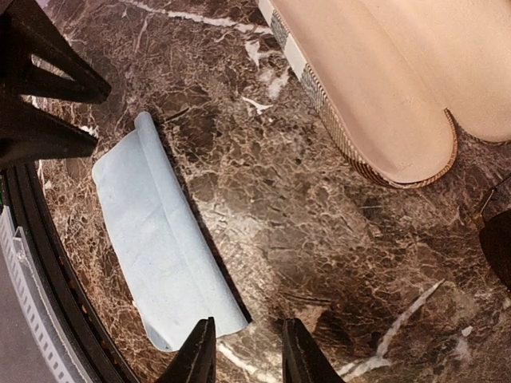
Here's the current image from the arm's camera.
Query: Must the jaws be moved left so they line up with the light blue cloth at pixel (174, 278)? Answer yes or no.
Result: yes
Query: how far is the light blue cloth in front of gripper along the direction its pointing
Use a full sentence.
Result: Measured along the approach axis, the fingertips are short of the light blue cloth by 0.045 m.
